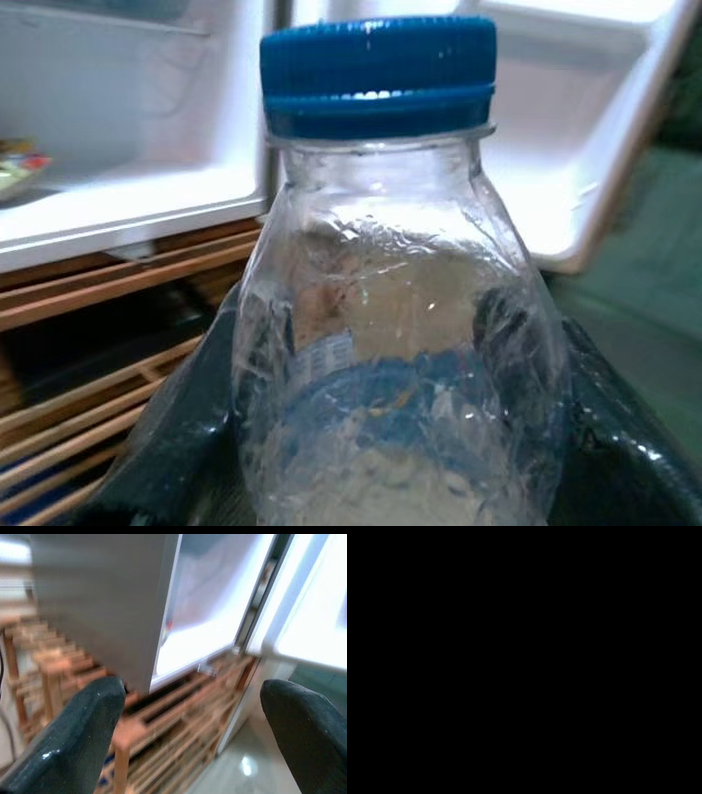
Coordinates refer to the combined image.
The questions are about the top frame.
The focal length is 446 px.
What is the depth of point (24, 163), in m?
0.45
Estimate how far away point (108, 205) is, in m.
0.50
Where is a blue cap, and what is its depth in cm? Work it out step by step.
Position in the image: (377, 69)
Edges: (261, 86), (495, 71)
Apparent size = √((495 − 261)² + (86 − 71)²) = 234 px
Physical size ≈ 3.3 cm
Distance from the camera = focal length × physical size ÷ apparent size = 446 × 3.3 ÷ 234 = 6.3 cm
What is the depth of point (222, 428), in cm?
5.8
